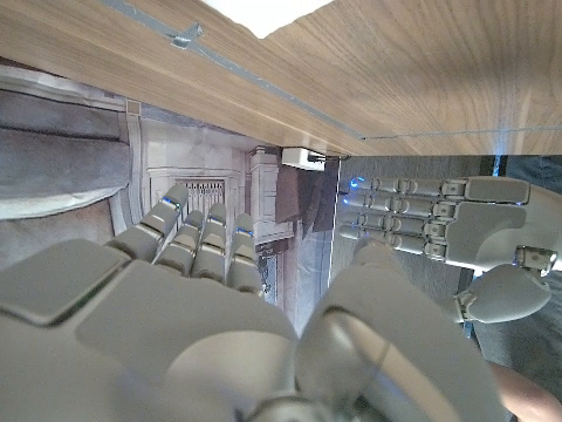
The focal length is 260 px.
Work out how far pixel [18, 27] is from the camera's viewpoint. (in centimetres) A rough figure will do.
roughly 26 centimetres
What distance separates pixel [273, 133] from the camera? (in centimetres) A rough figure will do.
roughly 63 centimetres
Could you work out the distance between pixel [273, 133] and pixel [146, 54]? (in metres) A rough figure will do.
roughly 0.36 metres
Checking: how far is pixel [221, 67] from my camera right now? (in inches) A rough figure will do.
roughly 13 inches
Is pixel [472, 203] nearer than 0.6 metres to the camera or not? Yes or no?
yes
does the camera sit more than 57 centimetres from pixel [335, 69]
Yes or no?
no
